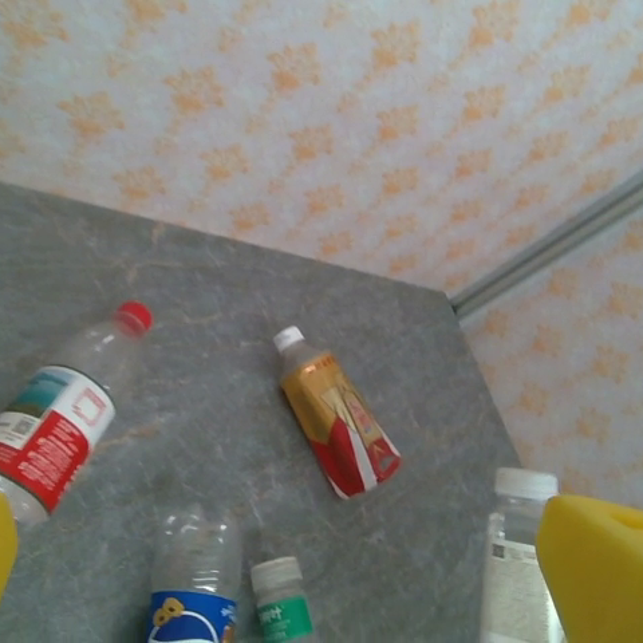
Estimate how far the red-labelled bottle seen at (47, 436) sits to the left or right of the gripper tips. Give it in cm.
Left by 15.0 cm.
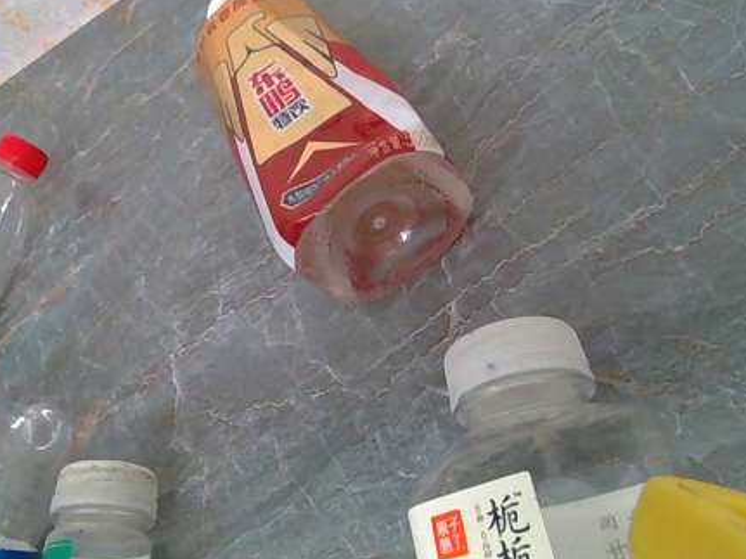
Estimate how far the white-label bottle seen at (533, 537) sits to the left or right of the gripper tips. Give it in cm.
Right by 5.5 cm.
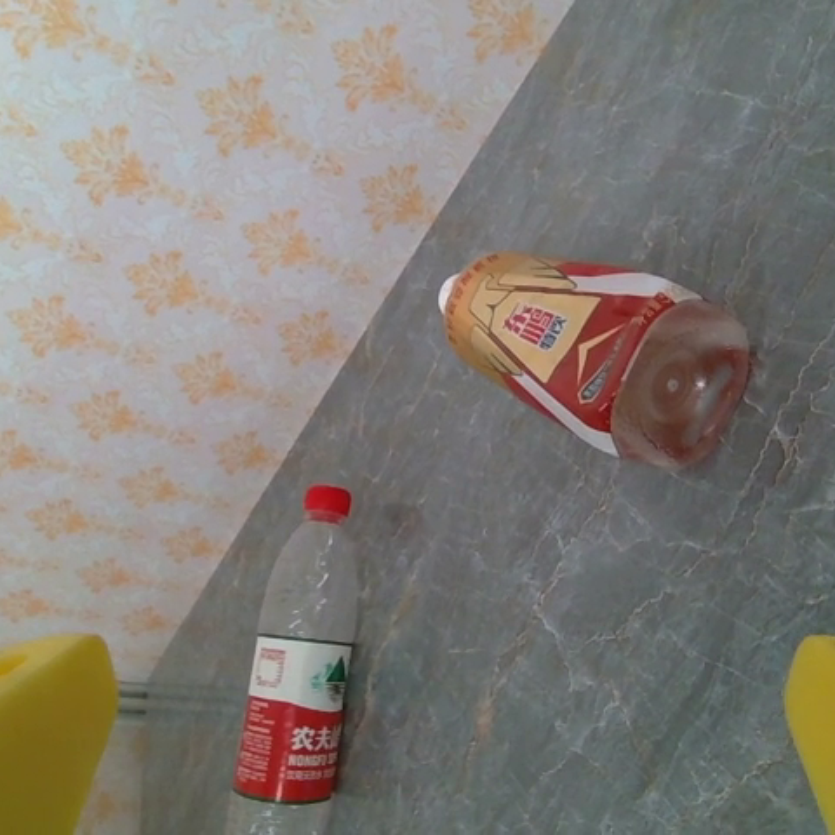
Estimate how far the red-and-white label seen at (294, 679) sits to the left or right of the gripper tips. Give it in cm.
Left by 9.3 cm.
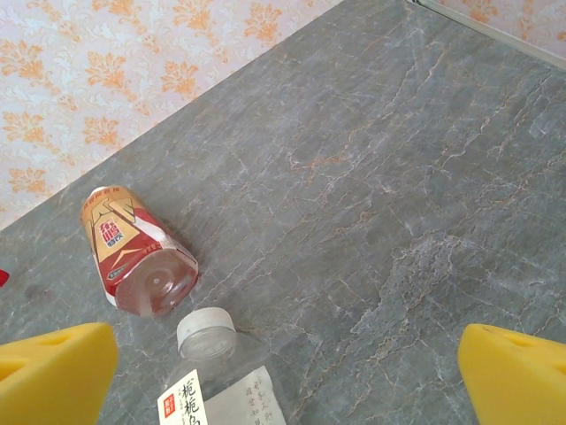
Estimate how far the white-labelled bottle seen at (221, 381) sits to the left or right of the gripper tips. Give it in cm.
Left by 4.8 cm.
